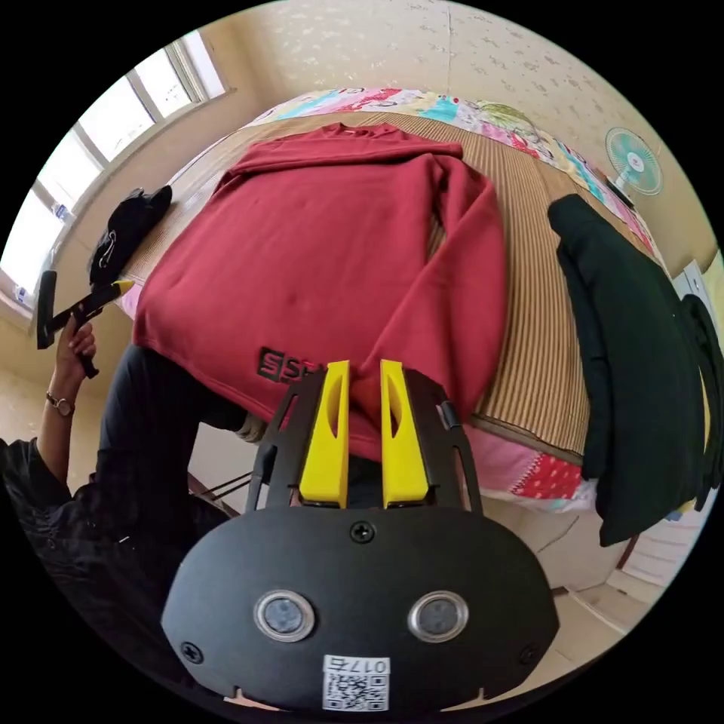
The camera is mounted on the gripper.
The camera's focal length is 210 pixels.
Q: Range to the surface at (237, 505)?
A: roughly 971 mm
